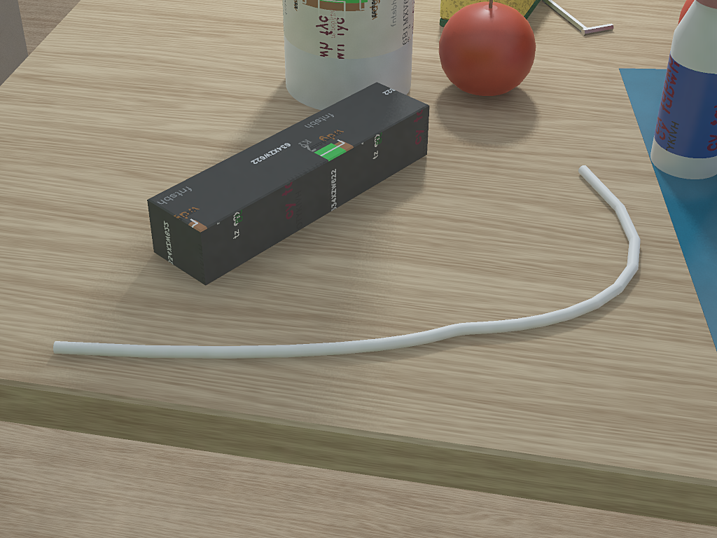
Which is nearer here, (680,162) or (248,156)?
(248,156)

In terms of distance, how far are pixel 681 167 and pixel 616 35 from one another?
200mm

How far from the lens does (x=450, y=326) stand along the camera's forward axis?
565 mm

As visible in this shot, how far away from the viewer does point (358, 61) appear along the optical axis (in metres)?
0.727

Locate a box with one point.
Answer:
(286, 181)

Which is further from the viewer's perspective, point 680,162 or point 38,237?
point 680,162

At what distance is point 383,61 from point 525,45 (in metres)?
0.094

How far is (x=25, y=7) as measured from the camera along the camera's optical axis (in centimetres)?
295.3

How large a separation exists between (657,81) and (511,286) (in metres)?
0.266

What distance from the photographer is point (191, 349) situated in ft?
1.806

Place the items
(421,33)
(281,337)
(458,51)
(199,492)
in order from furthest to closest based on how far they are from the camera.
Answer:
(199,492)
(421,33)
(458,51)
(281,337)

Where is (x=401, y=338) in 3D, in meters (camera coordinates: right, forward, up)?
(0.021, 0.558, -0.034)

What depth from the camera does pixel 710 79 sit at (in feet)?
2.118

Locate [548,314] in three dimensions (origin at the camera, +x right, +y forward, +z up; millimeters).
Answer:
(97, 573, -23)

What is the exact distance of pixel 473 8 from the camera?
0.744 meters

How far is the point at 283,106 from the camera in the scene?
75.7 cm

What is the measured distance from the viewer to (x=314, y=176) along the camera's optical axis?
63.0cm

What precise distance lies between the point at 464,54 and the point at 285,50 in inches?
4.81
